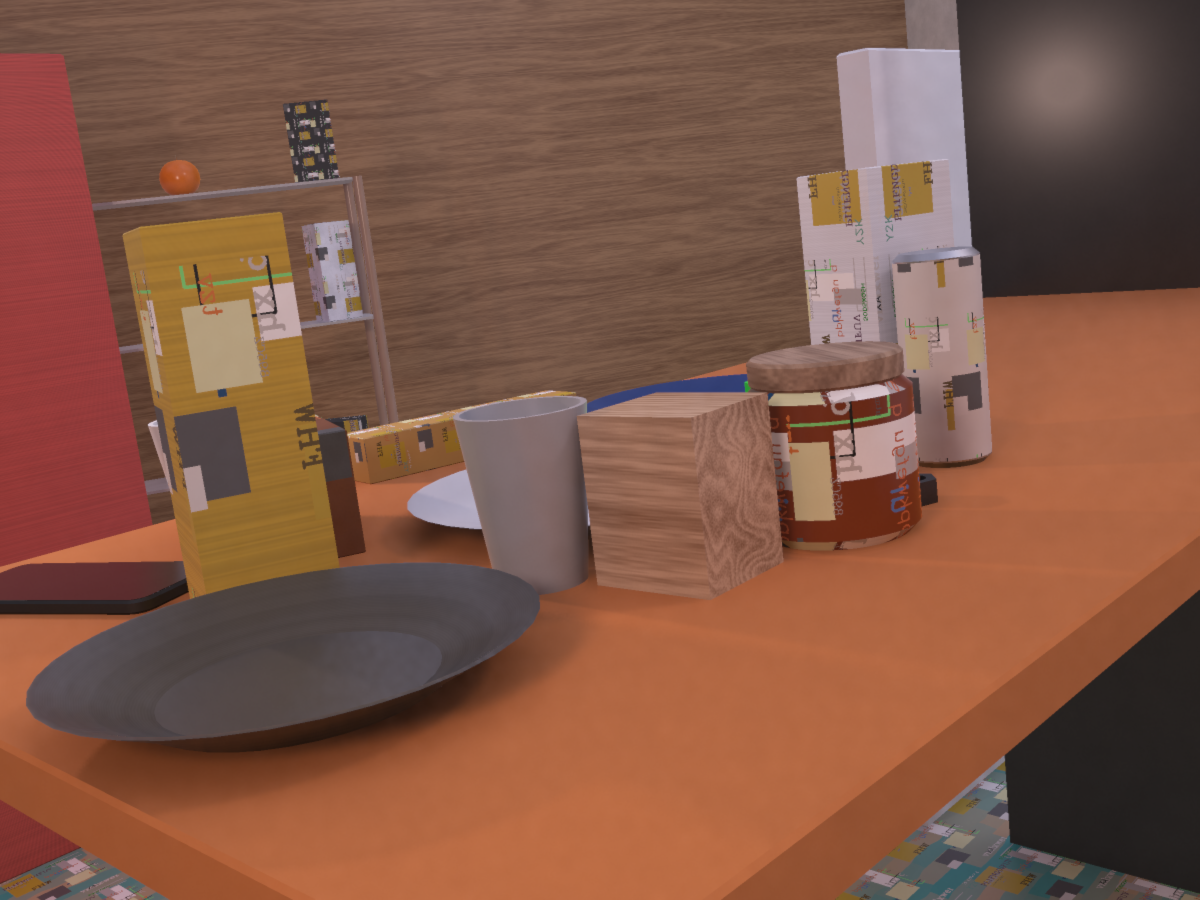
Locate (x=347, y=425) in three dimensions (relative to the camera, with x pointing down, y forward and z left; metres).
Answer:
(-0.054, 2.746, 0.555)

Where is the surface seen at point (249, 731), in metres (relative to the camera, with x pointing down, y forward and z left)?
(0.095, 0.421, 0.118)

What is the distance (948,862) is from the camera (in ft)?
6.371

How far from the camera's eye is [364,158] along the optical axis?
368.9 centimetres

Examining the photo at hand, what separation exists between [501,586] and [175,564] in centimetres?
27.0

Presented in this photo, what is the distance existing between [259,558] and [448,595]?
107mm

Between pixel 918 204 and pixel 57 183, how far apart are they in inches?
75.25

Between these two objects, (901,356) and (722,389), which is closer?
(901,356)

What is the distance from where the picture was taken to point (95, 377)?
233.4 centimetres

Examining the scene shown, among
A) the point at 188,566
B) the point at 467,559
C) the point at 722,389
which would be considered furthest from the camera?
the point at 722,389

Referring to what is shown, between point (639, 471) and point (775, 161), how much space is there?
3696mm

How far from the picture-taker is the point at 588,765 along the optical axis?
418mm

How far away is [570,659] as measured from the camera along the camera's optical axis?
52.2cm

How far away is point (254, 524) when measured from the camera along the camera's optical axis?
620 millimetres

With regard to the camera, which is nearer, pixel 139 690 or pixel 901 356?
pixel 139 690

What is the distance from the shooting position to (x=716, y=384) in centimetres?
117.4

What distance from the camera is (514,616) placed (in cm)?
52.5
